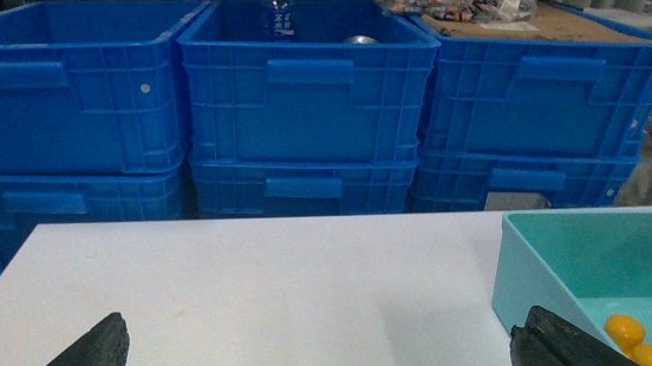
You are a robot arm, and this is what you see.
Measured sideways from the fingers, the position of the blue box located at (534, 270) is 19.2 cm to the right.
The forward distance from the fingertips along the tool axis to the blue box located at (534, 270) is 22.8 cm.
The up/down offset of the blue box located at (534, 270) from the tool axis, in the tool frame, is 16.5 cm down.
